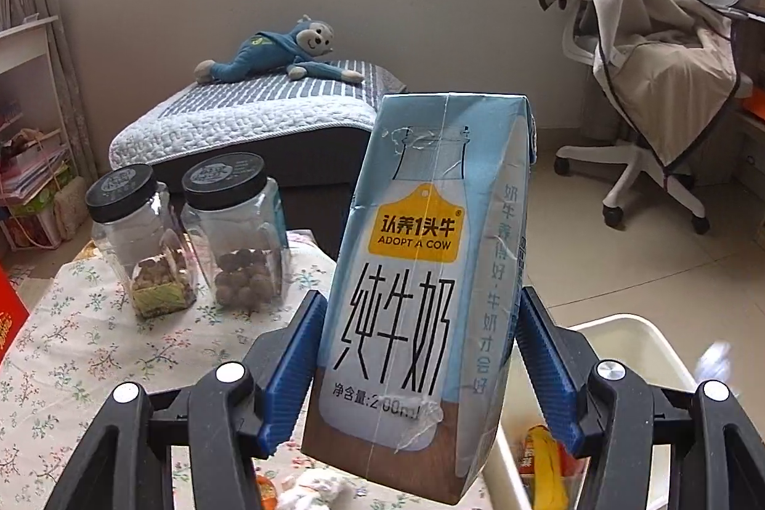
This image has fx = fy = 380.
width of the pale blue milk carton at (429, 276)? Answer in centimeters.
Probably around 5.1 centimeters.

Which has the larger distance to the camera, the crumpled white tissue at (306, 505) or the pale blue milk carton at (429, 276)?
The crumpled white tissue sits farther back.

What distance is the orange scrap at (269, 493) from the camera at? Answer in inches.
That's 8.5 inches.

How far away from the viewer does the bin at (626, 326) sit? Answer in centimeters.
Its depth is about 37.7 centimeters.

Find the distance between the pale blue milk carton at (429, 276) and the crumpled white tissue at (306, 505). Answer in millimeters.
Straight line: 227 millimeters.

